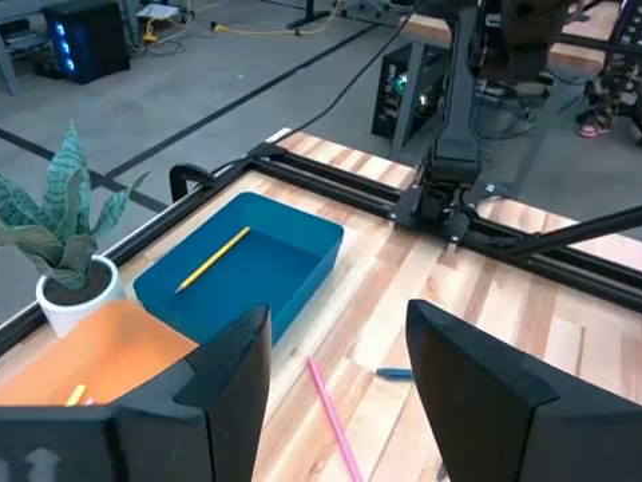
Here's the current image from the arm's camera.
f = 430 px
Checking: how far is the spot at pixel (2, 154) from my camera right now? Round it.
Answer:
228 cm
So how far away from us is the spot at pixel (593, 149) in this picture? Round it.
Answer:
279 cm
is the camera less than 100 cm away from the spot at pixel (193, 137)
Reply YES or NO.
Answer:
NO
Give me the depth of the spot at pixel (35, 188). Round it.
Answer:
208 cm
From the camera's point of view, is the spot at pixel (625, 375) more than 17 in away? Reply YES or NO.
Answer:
YES
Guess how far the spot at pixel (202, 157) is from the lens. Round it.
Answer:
239 cm
